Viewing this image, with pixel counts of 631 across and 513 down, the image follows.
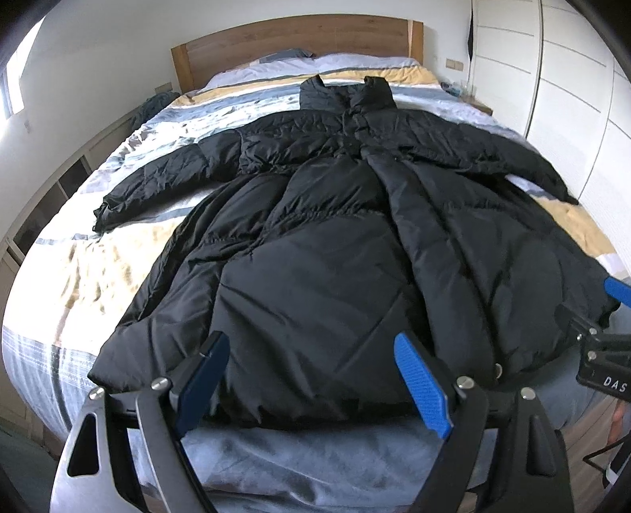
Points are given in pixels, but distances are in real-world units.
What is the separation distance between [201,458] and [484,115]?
4.211ft

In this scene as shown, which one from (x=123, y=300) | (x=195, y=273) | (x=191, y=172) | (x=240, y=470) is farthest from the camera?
(x=191, y=172)

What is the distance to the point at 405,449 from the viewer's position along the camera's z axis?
0.13m

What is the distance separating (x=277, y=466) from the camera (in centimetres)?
12.9

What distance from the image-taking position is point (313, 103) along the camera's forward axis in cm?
60.7

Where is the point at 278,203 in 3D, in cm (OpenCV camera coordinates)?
(-4.0, -5.8, 26.5)

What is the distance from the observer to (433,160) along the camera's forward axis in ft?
1.00

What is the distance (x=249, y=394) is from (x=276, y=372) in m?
0.02

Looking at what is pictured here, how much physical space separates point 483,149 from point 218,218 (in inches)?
19.85

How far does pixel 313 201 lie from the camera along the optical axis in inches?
9.70

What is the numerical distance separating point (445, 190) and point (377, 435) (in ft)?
0.86

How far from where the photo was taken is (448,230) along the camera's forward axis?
21.0cm

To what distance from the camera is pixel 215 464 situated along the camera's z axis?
0.422ft

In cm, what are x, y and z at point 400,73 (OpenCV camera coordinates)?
(53.0, -114.7, 115.1)

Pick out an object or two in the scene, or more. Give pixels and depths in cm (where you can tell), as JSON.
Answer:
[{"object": "bed", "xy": [76, 269]}, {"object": "headboard", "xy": [296, 40]}, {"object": "black puffer coat", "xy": [316, 253], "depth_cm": 19.8}]

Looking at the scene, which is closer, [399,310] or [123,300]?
[399,310]

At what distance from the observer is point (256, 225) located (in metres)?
0.26

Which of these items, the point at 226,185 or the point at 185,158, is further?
the point at 185,158
